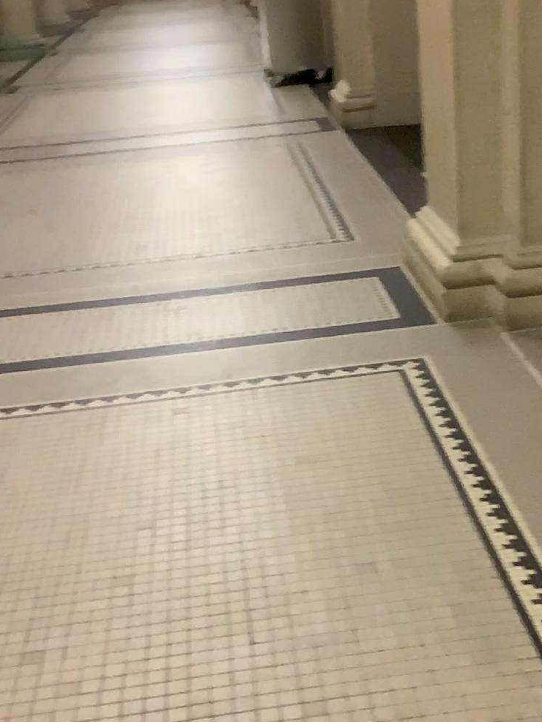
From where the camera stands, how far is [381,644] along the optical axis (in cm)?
235

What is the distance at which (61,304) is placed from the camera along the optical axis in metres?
4.85

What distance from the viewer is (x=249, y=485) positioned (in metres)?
3.10

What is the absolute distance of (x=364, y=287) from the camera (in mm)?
4647

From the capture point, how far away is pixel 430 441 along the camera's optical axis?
10.6 feet

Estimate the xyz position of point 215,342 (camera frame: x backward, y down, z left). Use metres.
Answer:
(-4.23, -0.06, 0.20)

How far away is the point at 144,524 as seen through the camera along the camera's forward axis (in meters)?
2.96

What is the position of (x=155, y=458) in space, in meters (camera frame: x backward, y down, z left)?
(-3.34, 0.28, 0.33)

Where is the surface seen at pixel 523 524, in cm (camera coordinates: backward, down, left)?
(-274, 39, -60)

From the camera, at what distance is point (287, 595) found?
257cm

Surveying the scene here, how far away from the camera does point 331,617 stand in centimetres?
247

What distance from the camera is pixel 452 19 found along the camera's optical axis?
165 inches
